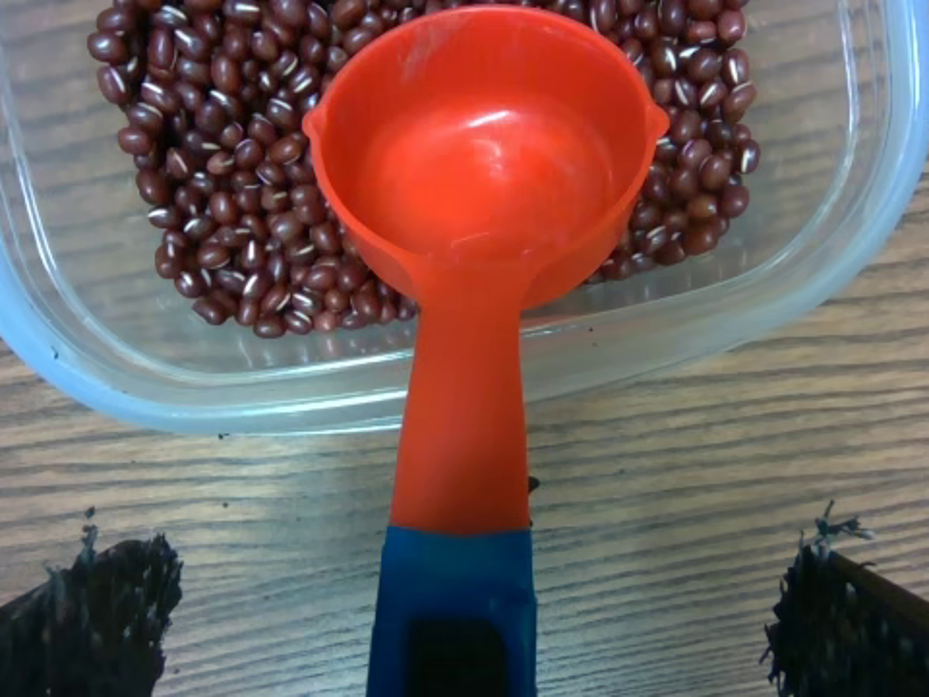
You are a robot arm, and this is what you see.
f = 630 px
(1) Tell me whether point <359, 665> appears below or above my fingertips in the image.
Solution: below
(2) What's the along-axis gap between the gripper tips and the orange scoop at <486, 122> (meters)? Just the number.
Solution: 0.066
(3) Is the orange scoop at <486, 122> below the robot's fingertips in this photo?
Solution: no
